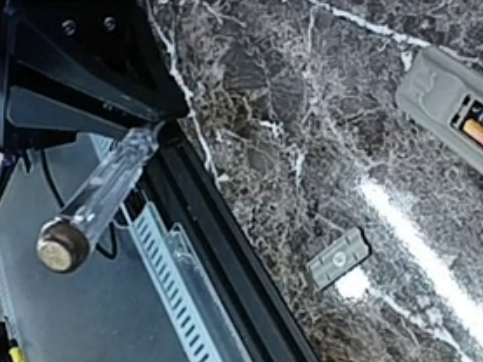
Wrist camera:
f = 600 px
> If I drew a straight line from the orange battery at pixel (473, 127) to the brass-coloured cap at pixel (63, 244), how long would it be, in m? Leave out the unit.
0.28
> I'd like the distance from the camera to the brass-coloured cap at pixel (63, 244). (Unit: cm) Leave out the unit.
15
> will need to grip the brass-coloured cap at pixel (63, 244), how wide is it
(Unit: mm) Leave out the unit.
14
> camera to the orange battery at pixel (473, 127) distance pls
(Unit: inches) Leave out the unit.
13
